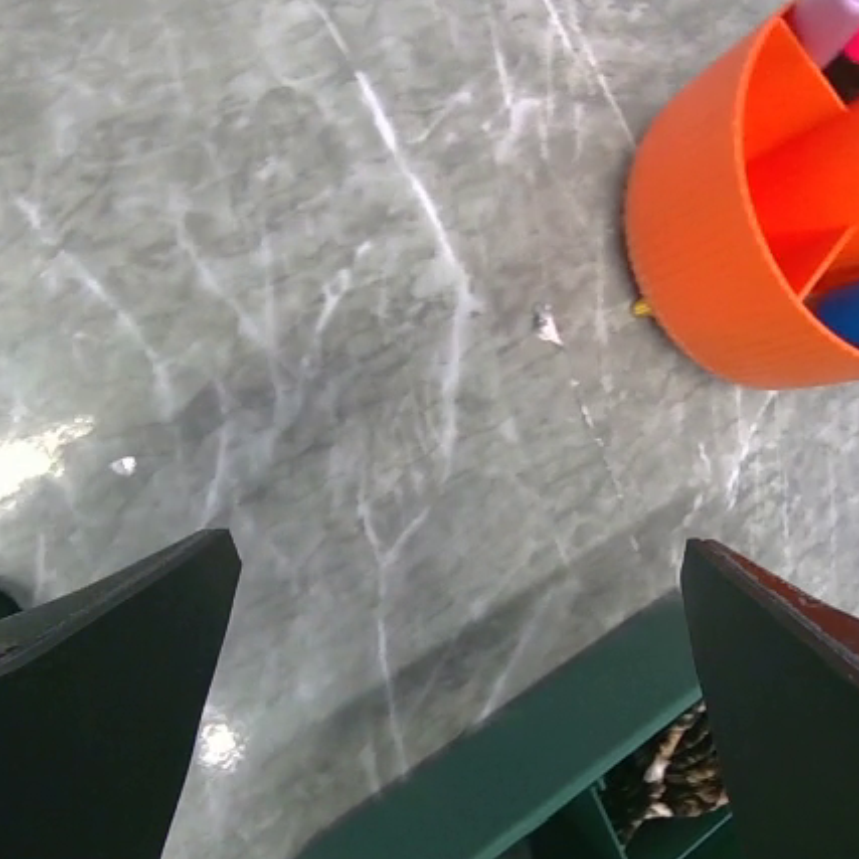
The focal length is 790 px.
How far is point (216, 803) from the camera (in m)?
0.28
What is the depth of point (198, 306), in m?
0.28
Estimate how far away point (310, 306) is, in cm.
29.8
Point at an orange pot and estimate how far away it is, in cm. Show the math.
Position in the image: (775, 192)
Edge pixels: (822, 75), (822, 383)
Apparent size = 383 - 75 = 308 px
True size ≈ 11.4 cm
Distance from the camera = focal length · true size / apparent size = 790 · 11.4 / 308 = 29.2 cm
